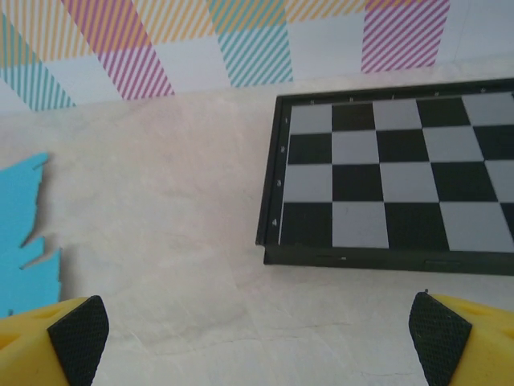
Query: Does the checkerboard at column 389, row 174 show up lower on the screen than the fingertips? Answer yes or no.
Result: No.
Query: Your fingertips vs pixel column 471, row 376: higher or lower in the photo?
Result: Higher.
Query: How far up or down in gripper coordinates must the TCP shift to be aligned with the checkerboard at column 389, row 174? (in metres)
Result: Down: 0.029 m.
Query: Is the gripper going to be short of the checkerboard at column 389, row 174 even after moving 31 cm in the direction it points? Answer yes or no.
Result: No.
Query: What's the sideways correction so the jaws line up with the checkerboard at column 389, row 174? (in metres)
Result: Right: 0.111 m.
